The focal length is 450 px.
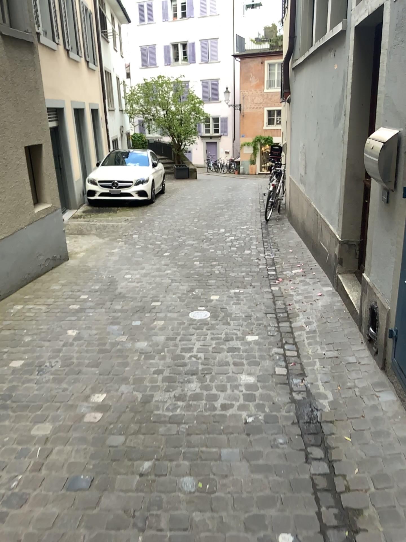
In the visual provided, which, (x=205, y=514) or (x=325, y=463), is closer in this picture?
(x=205, y=514)

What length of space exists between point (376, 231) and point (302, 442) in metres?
1.51

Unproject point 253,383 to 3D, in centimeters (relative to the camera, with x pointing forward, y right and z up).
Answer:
(290, 33, -76)

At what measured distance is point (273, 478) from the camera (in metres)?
2.09

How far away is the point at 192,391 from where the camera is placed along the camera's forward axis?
2.83m

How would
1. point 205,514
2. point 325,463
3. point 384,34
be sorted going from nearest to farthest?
point 205,514 → point 325,463 → point 384,34

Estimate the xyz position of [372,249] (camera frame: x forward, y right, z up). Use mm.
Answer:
(3127, 1177, 105)

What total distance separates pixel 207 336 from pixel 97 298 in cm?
140

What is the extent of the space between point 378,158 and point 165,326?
82.5 inches

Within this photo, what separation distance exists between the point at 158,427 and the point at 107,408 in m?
0.37

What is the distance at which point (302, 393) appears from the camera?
276 centimetres

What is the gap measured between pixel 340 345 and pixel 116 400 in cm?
163

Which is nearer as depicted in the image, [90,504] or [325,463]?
[90,504]

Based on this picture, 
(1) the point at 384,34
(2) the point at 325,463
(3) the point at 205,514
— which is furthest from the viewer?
(1) the point at 384,34

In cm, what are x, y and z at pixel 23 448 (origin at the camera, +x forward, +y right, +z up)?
(233, -92, -95)

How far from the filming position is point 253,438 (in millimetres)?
2371

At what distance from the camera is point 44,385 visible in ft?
9.59

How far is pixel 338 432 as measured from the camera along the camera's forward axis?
2361 mm

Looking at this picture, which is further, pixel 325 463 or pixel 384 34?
pixel 384 34

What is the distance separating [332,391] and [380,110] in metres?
1.74

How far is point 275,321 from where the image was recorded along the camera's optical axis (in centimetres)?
383

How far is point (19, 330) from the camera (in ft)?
12.3

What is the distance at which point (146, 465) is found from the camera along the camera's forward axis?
2.19 metres
